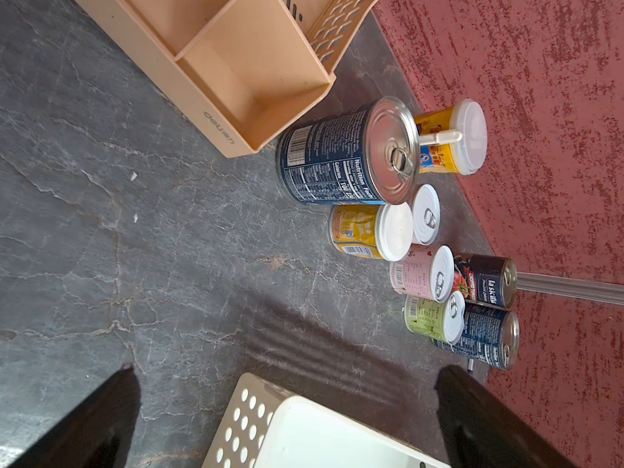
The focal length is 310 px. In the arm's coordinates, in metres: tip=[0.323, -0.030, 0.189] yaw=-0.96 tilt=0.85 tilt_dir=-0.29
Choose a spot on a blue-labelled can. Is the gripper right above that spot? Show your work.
Blue-labelled can: pixel (347, 158)
Spot straight below the gripper: (125, 283)
Offset right in the picture ≈ 0.139 m
Offset up in the picture ≈ 0.089 m
Picture right, in the arm's axes = (cos(yaw), sin(yaw)) = (cos(-0.96), sin(-0.96)) = (0.574, -0.819)
Picture up, in the arm's axes = (-sin(yaw), cos(yaw)) = (0.819, 0.574)
Move = offset right · picture right + offset up · picture up = 0.139 · (0.574, -0.819) + 0.089 · (0.819, 0.574) = (0.153, -0.063) m
Goal = tip + move = (0.323, -0.030) + (0.153, -0.063) = (0.476, -0.093) m
Distance to move = √(0.153² + (-0.063)²) = 0.165 m
Lined up (within 0.02 m)? 0.165 ≥ 0.02, so no
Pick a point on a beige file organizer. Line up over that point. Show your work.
Beige file organizer: pixel (261, 31)
Spot straight below the gripper: (125, 283)
Offset right in the picture ≈ 0.073 m
Offset up in the picture ≈ 0.172 m
Picture right, in the arm's axes = (cos(yaw), sin(yaw)) = (cos(-0.96), sin(-0.96)) = (0.574, -0.819)
Picture up, in the arm's axes = (-sin(yaw), cos(yaw)) = (0.819, 0.574)
Move = offset right · picture right + offset up · picture up = 0.073 · (0.574, -0.819) + 0.172 · (0.819, 0.574) = (0.183, 0.039) m
Goal = tip + move = (0.323, -0.030) + (0.183, 0.039) = (0.506, 0.009) m
Distance to move = √(0.183² + 0.039²) = 0.187 m
Lined up before the move (within 0.02 m)? 0.187 ≥ 0.02, so no
